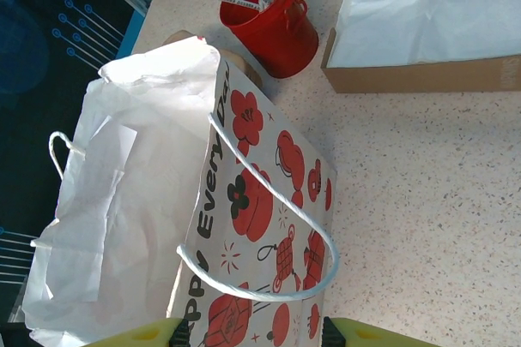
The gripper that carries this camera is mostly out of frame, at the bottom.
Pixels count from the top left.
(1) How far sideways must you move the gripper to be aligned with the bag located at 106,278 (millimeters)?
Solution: Roughly 122mm left.
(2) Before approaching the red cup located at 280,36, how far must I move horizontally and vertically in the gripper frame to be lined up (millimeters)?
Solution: Move the gripper 36mm right and 82mm up.
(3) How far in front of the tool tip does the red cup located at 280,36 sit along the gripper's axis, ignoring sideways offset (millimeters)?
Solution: About 421mm along the axis.
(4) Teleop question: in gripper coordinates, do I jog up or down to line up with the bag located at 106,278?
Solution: Move down.
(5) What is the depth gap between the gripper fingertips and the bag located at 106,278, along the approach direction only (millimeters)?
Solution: 158mm along the approach axis.
